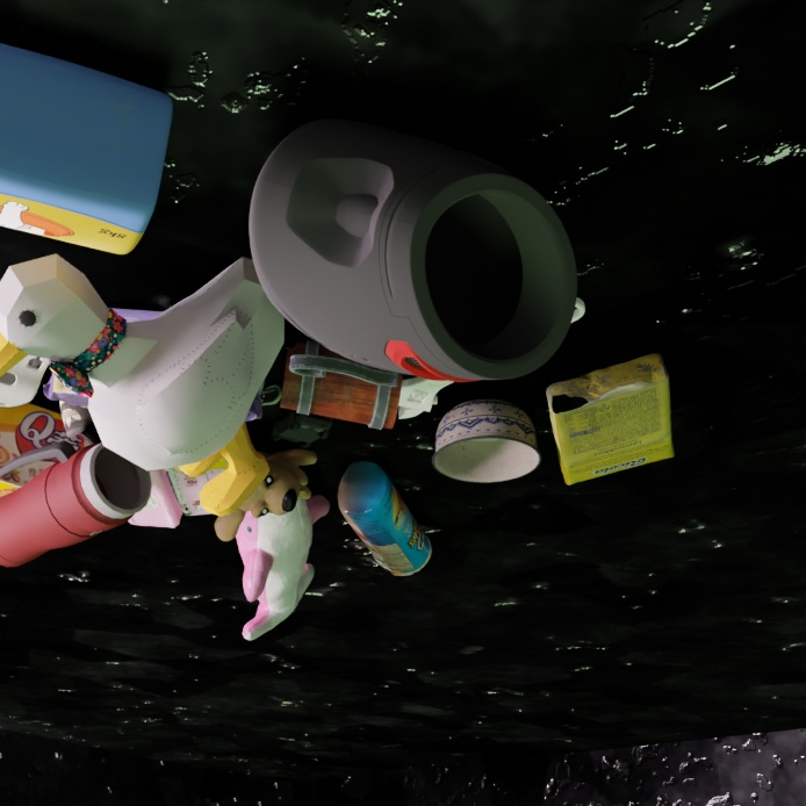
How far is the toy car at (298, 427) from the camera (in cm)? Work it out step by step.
Endpoints: (274, 423), (328, 434)
Physical span ≈ 6.1 cm
Apparent span = √((328 − 274)² + (434 − 423)²) = 55 px
Focal length ≈ 1070 px
Depth = focal length × physical span / apparent span = 1070 × 6.1 / 55 = 118.7 cm
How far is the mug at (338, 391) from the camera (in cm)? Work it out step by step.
Endpoints: (286, 372), (399, 394)
Physical span ≈ 11.1 cm
Apparent span = √((399 − 286)² + (394 − 372)²) = 115 px
Depth = focal length × physical span / apparent span = 1070 × 11.1 / 115 = 103.3 cm
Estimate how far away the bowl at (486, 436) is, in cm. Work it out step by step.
Endpoints: (432, 457), (540, 457)
Physical span ≈ 11.7 cm
Apparent span = 540 − 432 = 108 px
Depth = focal length × physical span / apparent span = 1070 × 11.7 / 108 = 115.9 cm
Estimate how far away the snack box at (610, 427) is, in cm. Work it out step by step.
Endpoints: (552, 432), (670, 401)
Physical span ≈ 12.7 cm
Apparent span = √((670 − 552)² + (432 − 401)²) = 122 px
Depth = focal length × physical span / apparent span = 1070 × 12.7 / 122 = 111.4 cm
